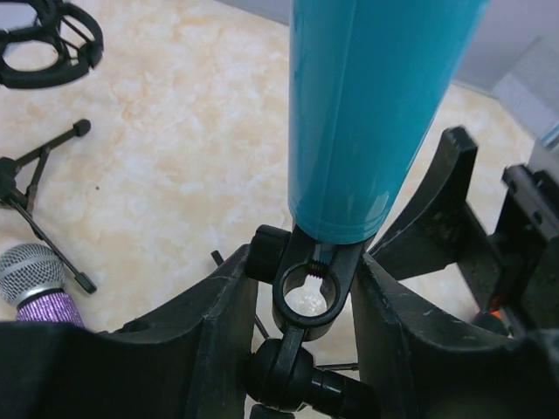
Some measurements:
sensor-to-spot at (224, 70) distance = 0.497 metres
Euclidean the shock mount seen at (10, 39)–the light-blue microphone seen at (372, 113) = 0.271 metres
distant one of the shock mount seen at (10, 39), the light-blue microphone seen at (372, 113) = the shock mount
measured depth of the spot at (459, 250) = 0.227 metres
